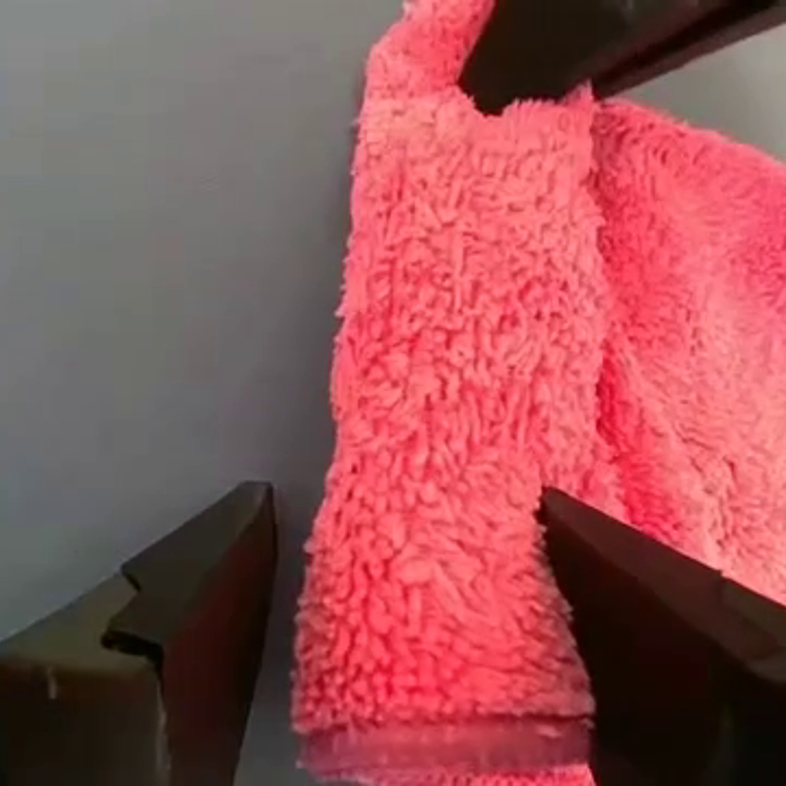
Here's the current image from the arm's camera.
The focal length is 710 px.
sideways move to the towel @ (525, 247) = 0.022 m right
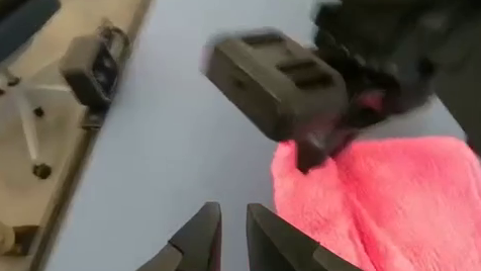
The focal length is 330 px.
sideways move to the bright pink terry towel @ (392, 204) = 0.127 m right
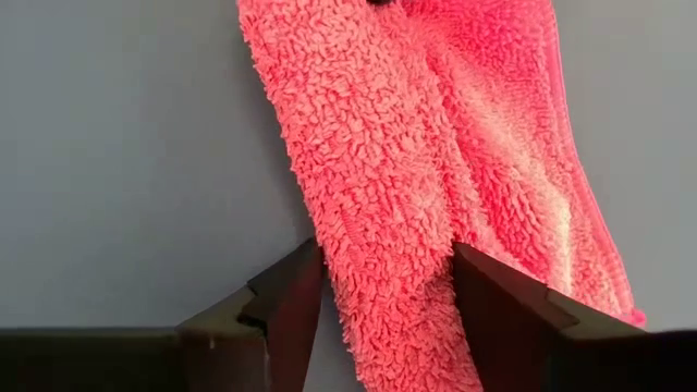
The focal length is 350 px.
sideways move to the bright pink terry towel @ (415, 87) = 0.010 m right
